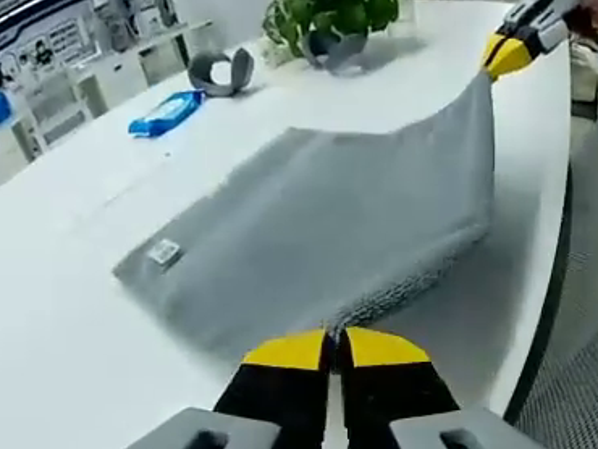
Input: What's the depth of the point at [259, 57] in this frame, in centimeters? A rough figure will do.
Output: 98 cm
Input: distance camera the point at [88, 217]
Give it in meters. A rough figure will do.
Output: 0.49 m
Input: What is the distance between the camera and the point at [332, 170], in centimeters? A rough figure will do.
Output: 42 cm
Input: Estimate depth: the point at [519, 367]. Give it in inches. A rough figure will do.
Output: 8 in
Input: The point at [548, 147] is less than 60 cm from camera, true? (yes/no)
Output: yes
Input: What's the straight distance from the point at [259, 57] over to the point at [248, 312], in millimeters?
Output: 909 mm
